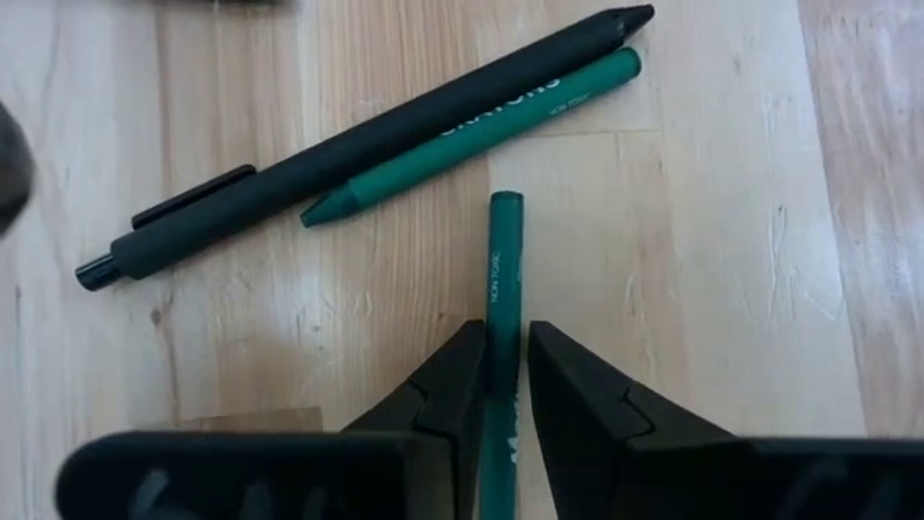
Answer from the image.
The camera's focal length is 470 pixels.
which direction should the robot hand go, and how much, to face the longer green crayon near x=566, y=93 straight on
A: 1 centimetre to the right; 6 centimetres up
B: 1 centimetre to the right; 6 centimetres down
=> A
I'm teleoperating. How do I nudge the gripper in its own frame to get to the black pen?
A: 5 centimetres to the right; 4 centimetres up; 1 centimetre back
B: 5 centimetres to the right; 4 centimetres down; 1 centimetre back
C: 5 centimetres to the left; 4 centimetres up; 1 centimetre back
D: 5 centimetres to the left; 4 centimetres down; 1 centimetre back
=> C
